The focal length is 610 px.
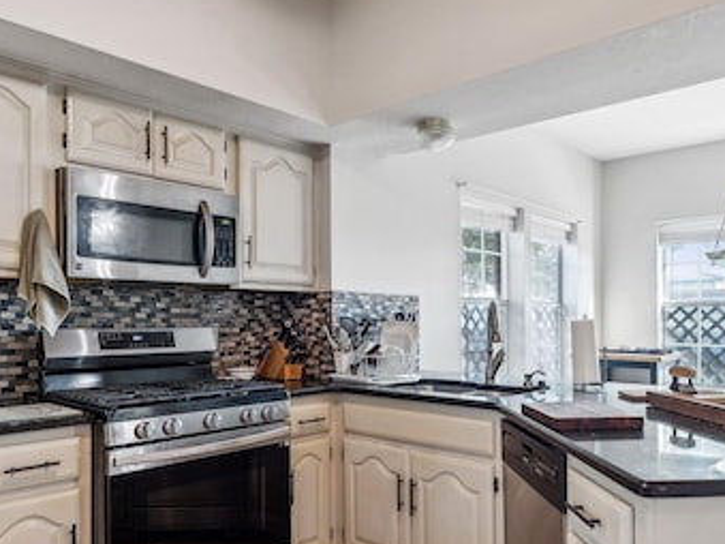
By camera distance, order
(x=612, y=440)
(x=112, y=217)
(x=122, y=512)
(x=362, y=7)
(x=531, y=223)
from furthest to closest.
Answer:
(x=531, y=223) → (x=362, y=7) → (x=112, y=217) → (x=122, y=512) → (x=612, y=440)

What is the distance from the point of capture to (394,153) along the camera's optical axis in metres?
3.60

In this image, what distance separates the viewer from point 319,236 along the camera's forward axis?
3329 millimetres

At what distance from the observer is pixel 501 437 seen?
87.2 inches

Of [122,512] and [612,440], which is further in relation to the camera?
[122,512]

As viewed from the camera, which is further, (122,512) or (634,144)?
(634,144)

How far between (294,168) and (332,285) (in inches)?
25.5

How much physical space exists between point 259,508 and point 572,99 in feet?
7.14

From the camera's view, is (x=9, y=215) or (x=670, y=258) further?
(x=670, y=258)

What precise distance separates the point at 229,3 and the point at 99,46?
0.65m

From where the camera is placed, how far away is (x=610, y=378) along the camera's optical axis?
4777mm

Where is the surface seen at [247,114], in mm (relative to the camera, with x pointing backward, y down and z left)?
(-2811, -694, 517)

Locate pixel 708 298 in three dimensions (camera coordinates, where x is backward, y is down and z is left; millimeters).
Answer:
(-5219, 249, -3013)

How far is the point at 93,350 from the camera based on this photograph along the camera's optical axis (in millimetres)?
2497

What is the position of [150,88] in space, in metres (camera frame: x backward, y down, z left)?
(-2.52, -0.72, 0.85)

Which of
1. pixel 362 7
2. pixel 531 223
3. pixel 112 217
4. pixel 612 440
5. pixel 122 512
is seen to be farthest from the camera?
pixel 531 223

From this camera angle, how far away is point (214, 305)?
3.12 meters

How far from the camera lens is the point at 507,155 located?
4.60 m

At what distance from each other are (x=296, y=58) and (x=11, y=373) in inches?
71.3

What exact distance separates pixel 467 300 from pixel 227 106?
2.21 m

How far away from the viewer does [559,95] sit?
2.63 metres

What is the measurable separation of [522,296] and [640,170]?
6.61 feet

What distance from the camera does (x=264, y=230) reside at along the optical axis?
121 inches
